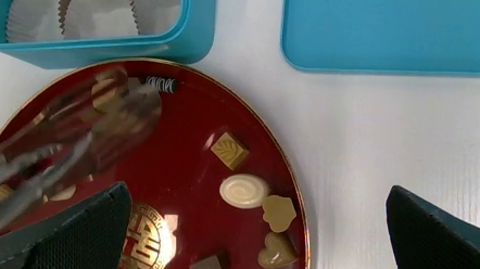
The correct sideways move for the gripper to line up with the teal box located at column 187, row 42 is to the left.
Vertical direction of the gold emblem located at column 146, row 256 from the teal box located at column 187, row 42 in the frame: down
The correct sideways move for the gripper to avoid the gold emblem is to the right.
